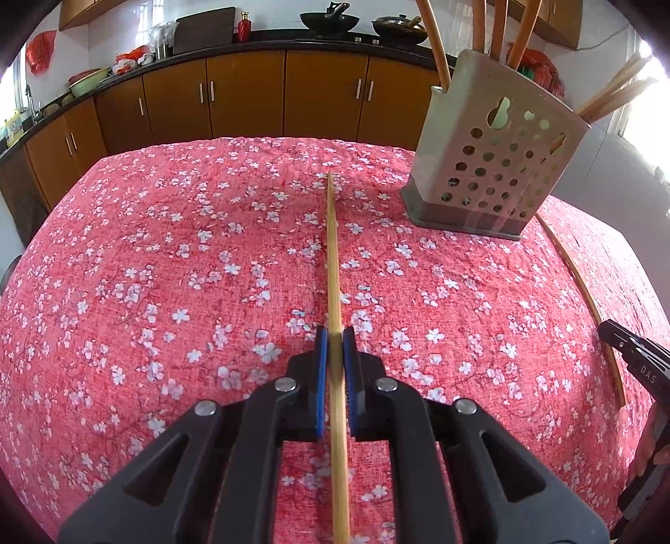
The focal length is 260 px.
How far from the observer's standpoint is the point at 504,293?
166mm

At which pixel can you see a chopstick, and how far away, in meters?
[333, 259], 0.159 meters

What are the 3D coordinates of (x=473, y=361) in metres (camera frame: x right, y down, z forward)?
(0.083, 0.052, 0.130)

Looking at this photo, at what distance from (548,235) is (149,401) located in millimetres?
403

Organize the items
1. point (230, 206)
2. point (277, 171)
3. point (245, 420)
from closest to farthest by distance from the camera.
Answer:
point (245, 420) → point (230, 206) → point (277, 171)

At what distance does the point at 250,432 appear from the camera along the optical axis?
0.051m

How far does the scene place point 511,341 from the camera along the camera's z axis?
0.458ft

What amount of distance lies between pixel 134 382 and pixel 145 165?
26.2 centimetres

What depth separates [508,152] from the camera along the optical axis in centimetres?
14.1

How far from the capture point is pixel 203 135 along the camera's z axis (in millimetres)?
1090

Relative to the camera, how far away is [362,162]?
0.844 ft

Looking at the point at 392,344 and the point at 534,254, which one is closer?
the point at 392,344

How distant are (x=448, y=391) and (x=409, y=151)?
285mm

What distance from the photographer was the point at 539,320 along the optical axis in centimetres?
15.3

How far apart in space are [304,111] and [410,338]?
4.155 feet

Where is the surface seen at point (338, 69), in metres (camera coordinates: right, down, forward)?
(0.020, -0.942, 0.913)

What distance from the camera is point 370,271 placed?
16.5 centimetres

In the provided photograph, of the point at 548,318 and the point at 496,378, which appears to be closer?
the point at 496,378
